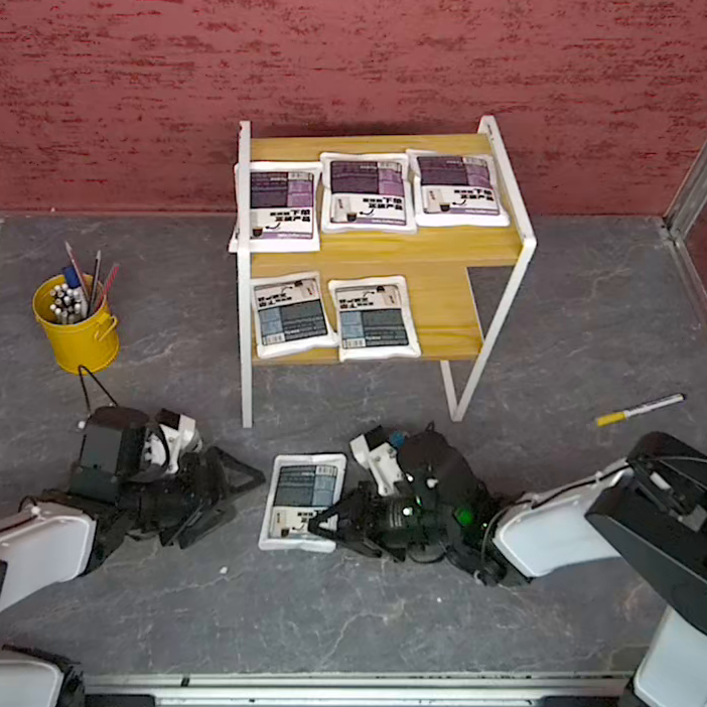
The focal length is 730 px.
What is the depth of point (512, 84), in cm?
106.9
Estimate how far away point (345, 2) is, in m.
0.964
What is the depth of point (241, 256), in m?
0.715
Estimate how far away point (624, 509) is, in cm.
51.1
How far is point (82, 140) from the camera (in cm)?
115.4
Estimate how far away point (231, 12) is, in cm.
97.8
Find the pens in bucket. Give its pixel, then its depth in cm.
(79, 295), 100.0 cm
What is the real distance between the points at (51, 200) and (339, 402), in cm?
62.2
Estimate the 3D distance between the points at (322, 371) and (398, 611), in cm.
33.2
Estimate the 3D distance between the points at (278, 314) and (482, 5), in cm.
49.7
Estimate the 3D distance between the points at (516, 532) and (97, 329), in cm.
59.0
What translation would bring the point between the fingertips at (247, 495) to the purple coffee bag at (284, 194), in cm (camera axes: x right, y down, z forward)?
4.7, -34.7, -10.7
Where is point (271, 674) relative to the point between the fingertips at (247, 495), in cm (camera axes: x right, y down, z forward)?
3.2, 17.5, -7.6
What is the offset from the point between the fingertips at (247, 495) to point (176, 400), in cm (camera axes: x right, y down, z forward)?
-10.8, -9.2, 13.9
